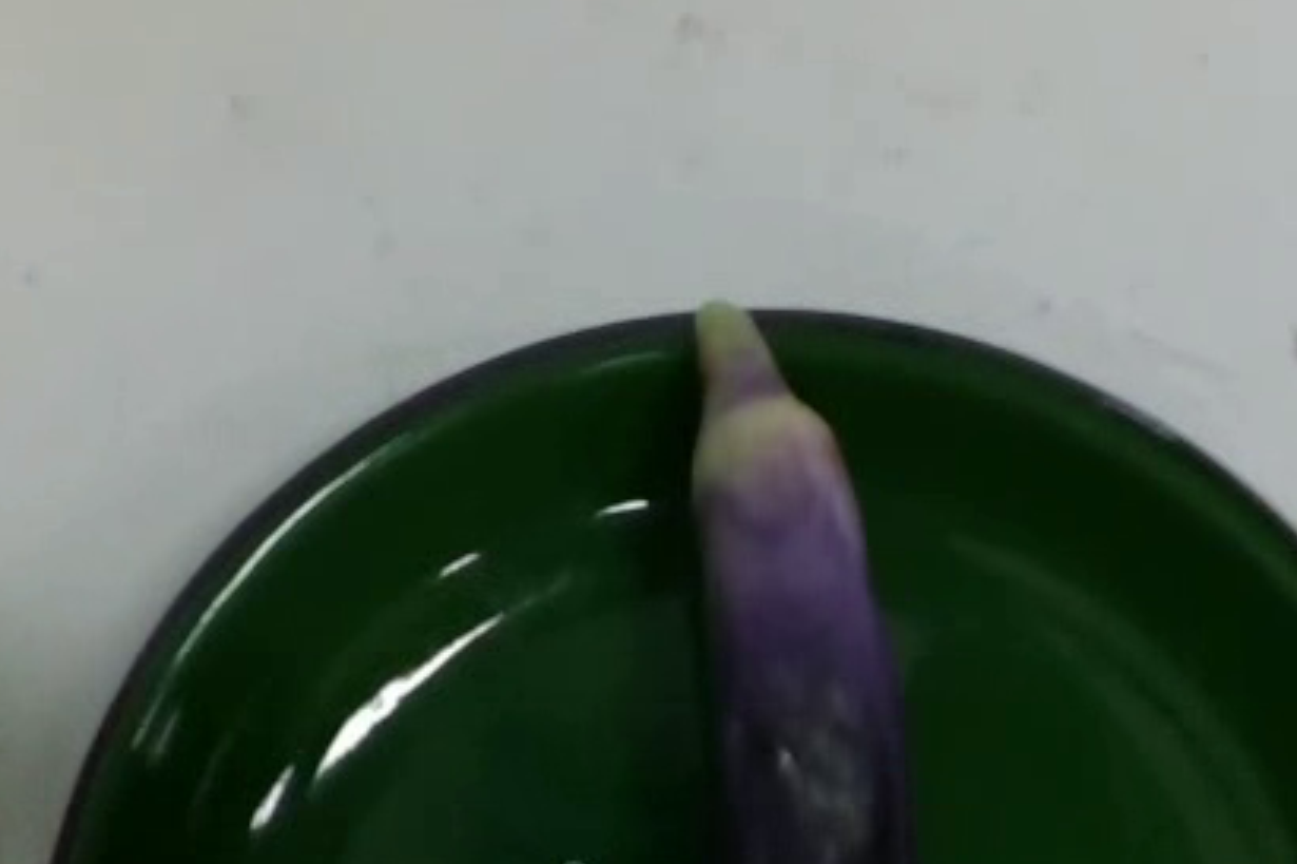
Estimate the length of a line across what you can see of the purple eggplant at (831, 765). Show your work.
Real span ≈ 2.6 cm
Edge pixels: (719, 773), (906, 761)
Apparent span = √((906 - 719)² + (773 - 761)²) = 187 px
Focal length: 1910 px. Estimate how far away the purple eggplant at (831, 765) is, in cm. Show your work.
Distance = focal length · real span / apparent span = 1910 · 2.6 / 187 = 26.6 cm
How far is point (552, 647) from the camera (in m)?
0.31
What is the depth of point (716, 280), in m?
0.33
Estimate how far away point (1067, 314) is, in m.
0.33
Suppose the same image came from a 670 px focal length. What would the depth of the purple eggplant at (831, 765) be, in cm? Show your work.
Distance = focal length · real span / apparent span = 670 · 2.6 / 187 = 9.3 cm
